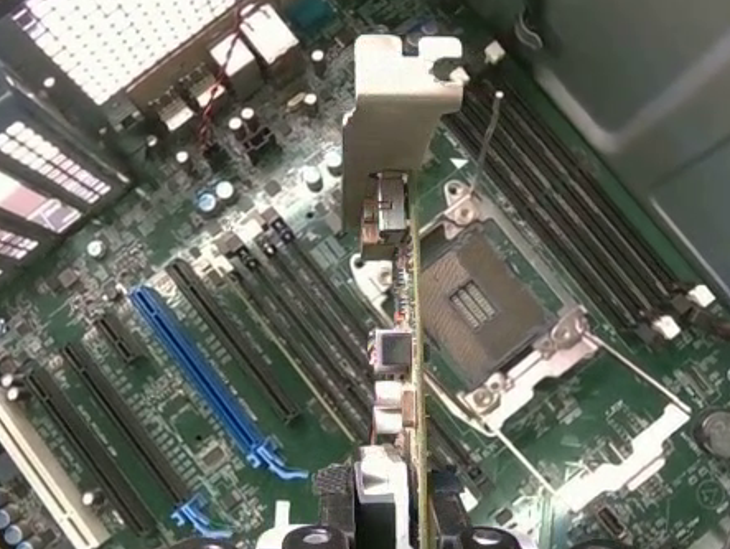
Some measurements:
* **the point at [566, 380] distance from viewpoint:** 294 mm.
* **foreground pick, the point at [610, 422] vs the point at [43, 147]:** The point at [43, 147].
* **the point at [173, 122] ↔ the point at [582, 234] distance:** 194 mm.
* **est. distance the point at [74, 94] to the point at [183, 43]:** 52 mm.
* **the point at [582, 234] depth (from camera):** 300 mm.
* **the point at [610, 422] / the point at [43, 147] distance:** 261 mm.
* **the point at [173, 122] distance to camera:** 295 mm.
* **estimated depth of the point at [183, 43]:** 279 mm.
